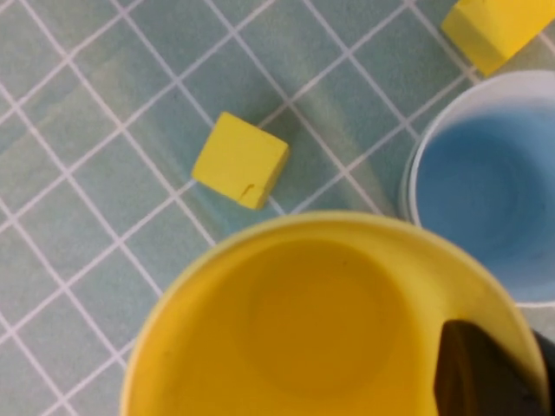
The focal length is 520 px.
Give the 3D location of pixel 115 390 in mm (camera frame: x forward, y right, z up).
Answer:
(285, -84, -95)

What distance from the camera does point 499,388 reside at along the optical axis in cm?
8.5

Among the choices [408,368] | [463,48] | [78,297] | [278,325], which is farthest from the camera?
[78,297]

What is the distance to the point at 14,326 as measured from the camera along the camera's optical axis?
29.0 centimetres

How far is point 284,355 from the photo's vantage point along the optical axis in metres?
0.178

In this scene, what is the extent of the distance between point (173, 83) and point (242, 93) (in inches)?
1.49

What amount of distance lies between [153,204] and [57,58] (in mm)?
95

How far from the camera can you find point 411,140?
271 mm

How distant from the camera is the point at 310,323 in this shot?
0.179 m

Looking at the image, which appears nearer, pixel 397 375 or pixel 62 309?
pixel 397 375

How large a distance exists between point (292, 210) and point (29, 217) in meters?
0.144

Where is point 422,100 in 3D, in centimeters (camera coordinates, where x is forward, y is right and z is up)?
(27.1, 7.8, 5.9)

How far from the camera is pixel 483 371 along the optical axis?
0.090 m

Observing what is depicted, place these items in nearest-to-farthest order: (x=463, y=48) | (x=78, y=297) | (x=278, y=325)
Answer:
(x=278, y=325)
(x=463, y=48)
(x=78, y=297)

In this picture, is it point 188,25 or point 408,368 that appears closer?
point 408,368

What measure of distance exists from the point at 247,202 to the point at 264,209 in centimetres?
3.4

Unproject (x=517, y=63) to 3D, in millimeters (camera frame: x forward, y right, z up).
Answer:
(266, 124, 76)

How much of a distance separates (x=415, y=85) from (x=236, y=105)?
0.094 meters

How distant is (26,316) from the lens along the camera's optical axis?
28.9 cm

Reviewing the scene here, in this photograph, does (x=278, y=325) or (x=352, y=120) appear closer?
(x=278, y=325)

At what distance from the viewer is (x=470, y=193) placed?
0.868 ft

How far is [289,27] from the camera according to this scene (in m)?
0.276

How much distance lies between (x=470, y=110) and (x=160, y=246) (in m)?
0.168
